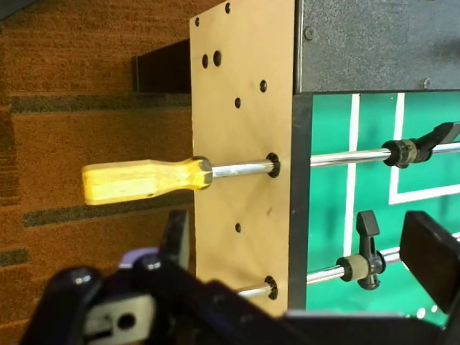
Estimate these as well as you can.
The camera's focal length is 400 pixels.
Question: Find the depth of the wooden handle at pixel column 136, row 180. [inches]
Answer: 14.5 inches

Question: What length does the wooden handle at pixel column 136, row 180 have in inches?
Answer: 4.9 inches

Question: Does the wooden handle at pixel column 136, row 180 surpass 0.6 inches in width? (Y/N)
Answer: Y

